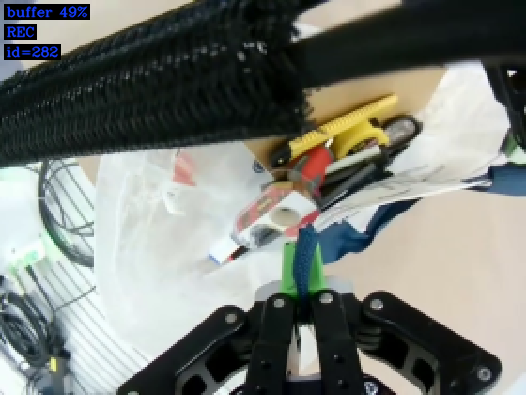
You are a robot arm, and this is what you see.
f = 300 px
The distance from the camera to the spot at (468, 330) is 36 cm.
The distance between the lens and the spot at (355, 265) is 35 cm.
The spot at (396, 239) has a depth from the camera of 35 cm.
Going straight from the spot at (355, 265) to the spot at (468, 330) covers 24 cm.
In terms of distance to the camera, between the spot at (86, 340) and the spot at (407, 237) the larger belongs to the spot at (86, 340).
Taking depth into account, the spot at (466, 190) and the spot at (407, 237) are 11 cm apart.
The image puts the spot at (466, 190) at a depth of 34 cm.
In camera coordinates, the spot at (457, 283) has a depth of 35 cm.
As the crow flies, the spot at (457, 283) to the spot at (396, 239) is 13 cm.
